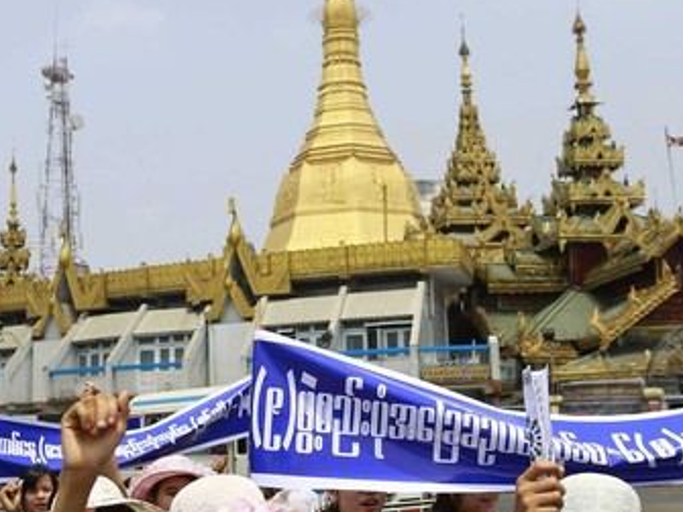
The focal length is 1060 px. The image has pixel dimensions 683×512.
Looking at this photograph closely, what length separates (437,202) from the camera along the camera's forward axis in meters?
46.2

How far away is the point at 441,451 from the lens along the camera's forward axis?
332 cm

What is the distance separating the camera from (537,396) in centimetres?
250

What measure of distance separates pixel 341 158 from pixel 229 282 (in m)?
10.1

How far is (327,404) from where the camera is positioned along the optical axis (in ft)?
11.1

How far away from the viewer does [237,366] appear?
31.0 metres

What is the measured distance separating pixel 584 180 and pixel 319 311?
11.9m

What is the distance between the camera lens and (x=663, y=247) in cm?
3235

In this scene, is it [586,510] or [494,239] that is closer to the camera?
[586,510]

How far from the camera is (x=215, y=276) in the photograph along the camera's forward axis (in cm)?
3266

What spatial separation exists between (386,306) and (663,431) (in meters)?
26.6

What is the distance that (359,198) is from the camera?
1546 inches

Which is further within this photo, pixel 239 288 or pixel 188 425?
pixel 239 288

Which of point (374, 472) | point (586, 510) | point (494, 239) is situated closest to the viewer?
point (586, 510)

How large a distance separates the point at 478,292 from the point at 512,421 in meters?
33.1

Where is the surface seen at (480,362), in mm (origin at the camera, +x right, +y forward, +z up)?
(3846, 29479, -2945)

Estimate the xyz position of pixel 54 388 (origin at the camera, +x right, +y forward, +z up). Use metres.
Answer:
(-9.09, 33.49, -4.19)

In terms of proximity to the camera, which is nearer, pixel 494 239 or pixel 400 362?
pixel 400 362

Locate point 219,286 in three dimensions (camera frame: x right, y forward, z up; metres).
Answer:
(-3.72, 32.34, -0.93)

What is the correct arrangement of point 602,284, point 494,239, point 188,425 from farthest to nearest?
1. point 494,239
2. point 602,284
3. point 188,425

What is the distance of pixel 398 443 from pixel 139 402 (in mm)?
10475

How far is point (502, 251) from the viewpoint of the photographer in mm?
38170

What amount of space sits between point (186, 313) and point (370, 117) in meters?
13.1
